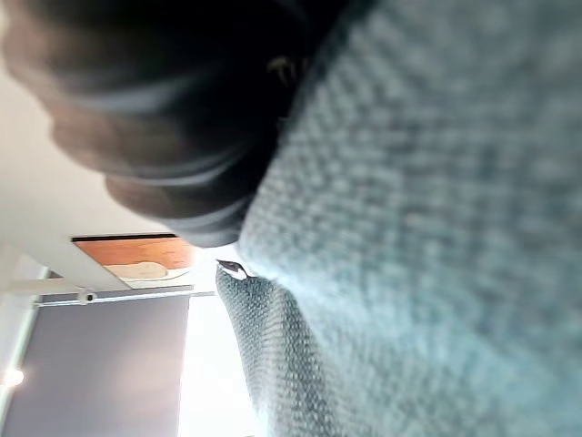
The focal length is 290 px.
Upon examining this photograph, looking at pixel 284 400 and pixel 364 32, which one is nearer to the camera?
pixel 364 32

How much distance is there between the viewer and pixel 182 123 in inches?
2.43

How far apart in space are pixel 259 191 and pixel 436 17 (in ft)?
0.166

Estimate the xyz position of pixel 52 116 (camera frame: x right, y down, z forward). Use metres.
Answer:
(-0.053, -0.027, 0.067)

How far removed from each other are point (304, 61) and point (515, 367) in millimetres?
70

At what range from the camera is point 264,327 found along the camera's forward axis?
129 mm

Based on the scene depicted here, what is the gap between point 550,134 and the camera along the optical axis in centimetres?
4.5

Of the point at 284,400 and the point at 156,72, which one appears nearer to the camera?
the point at 156,72

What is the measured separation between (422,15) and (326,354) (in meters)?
0.087

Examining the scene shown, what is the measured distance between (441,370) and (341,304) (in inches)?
0.96

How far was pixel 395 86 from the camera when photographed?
5.4 cm

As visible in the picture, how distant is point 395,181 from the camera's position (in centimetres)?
5.4

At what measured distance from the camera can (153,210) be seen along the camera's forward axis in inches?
3.07

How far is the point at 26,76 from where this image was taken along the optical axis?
0.049m

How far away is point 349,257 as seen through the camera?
0.062m

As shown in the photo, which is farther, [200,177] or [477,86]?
[200,177]

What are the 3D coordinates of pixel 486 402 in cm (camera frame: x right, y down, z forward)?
(4.2, 3.4, 5.7)

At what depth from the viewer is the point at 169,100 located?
0.056 meters

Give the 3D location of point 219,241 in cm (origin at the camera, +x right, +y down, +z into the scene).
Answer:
(-2.0, 0.3, 9.9)

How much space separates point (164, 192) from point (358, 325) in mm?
60

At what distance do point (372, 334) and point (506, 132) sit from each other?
0.049 metres

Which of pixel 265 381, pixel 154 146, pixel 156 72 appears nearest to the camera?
pixel 156 72

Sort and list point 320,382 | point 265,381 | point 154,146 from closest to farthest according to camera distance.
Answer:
point 154,146, point 320,382, point 265,381
